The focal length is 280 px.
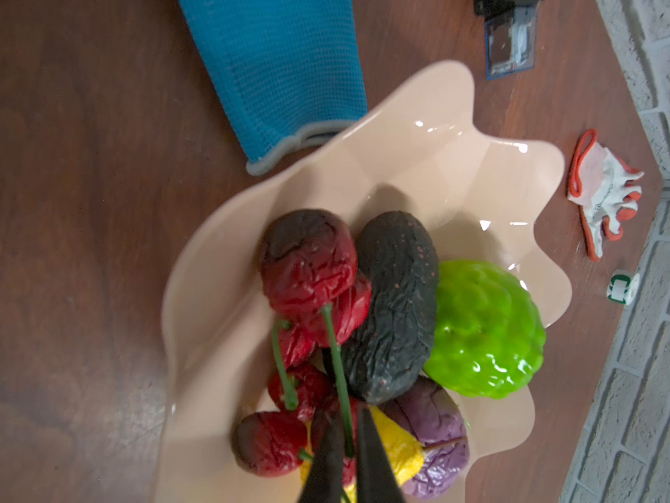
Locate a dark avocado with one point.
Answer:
[394,305]

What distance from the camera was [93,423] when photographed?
0.122 metres

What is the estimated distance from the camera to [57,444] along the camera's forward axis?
11.7cm

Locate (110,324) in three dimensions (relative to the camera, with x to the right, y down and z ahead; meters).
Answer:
(-0.091, 0.028, 0.119)

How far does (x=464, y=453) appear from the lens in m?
0.152

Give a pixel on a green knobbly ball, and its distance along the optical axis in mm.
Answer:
(486, 331), 139 mm

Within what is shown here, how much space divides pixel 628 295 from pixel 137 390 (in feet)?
2.265

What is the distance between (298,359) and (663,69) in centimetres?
57.5

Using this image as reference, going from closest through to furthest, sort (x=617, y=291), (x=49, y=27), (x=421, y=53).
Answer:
(x=49, y=27) < (x=421, y=53) < (x=617, y=291)

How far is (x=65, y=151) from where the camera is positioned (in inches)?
4.12

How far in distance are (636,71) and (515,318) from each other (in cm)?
46.9

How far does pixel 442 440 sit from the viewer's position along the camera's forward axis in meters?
0.148

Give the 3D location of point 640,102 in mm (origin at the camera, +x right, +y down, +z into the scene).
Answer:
(465, -212, 410)

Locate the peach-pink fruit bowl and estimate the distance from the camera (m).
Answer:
(434, 166), 0.141 m

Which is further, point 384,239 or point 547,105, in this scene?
point 547,105

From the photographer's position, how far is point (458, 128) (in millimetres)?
126

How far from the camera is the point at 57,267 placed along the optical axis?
4.27 inches

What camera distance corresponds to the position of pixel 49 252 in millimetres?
107

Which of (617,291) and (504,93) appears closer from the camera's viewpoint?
(504,93)

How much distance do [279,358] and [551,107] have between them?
1.088 ft
